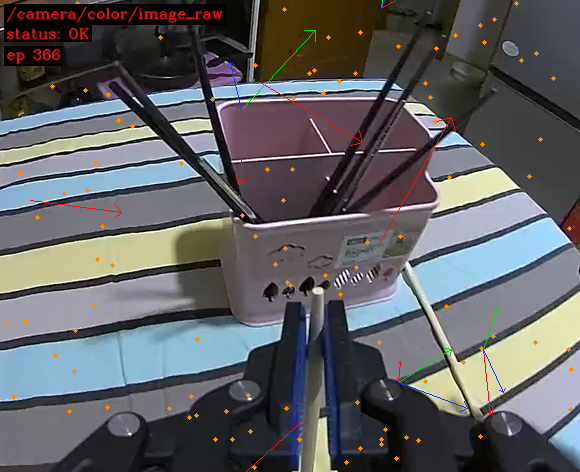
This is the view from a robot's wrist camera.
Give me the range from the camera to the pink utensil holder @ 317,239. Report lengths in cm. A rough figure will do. 25 cm
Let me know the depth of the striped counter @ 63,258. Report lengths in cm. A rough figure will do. 31 cm
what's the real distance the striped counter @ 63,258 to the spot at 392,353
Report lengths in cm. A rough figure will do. 30 cm
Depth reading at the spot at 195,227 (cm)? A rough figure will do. 36 cm
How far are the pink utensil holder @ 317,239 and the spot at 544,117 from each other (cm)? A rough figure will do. 114 cm
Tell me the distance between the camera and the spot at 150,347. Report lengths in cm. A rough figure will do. 27 cm
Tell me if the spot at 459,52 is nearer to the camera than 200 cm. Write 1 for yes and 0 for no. 0
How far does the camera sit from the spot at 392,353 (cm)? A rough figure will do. 29 cm
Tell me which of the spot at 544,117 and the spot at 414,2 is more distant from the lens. The spot at 414,2
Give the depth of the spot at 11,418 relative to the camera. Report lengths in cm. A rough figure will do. 21 cm
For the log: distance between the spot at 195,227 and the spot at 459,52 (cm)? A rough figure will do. 312 cm
